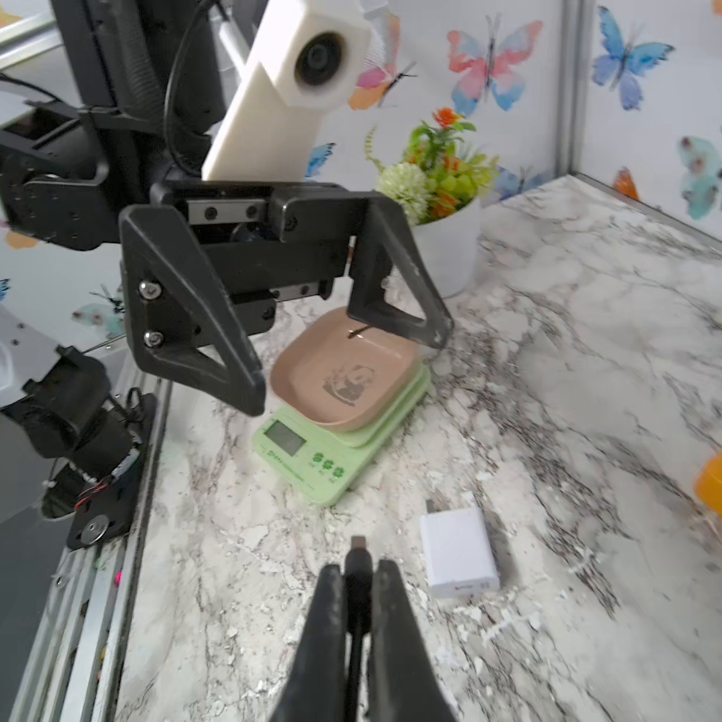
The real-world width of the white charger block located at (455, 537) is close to 5 cm.
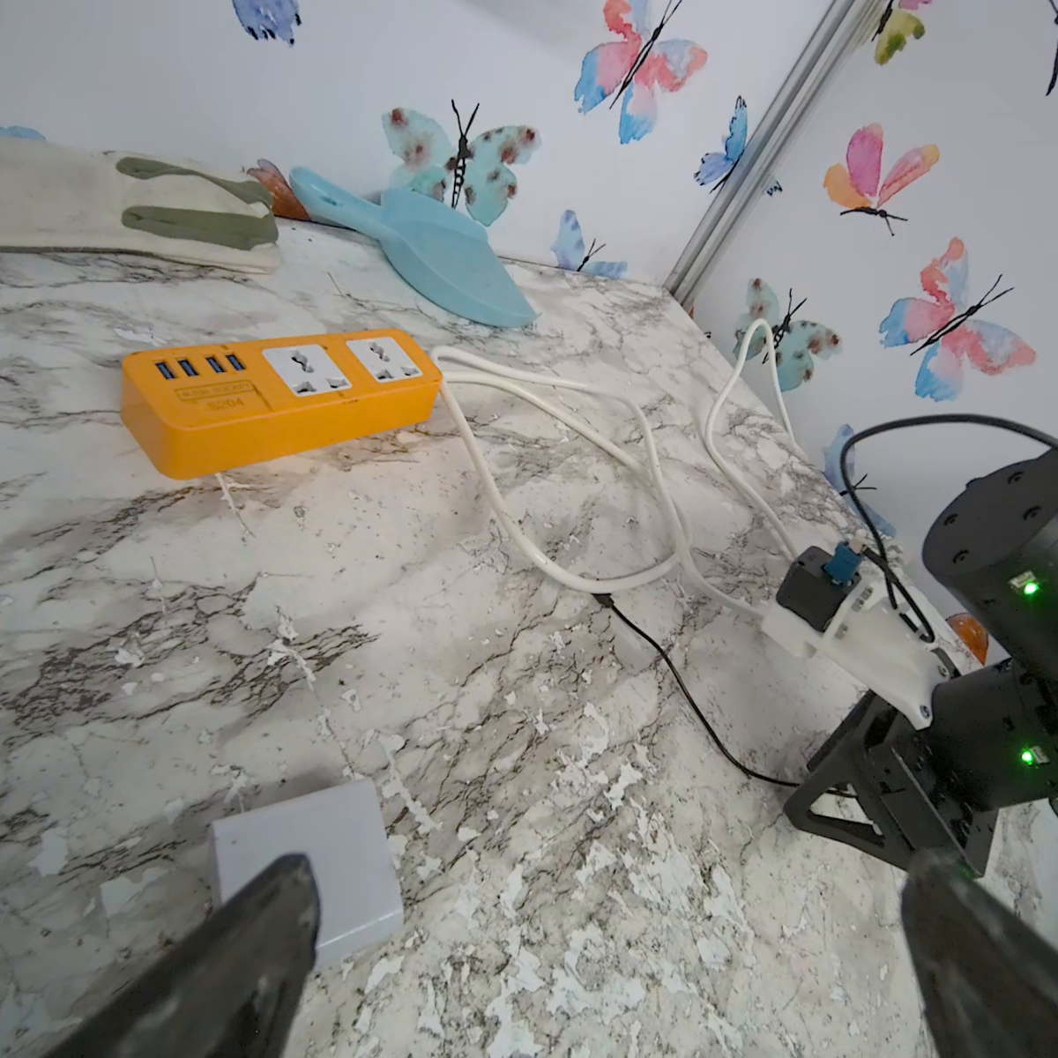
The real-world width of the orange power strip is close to 6 cm.
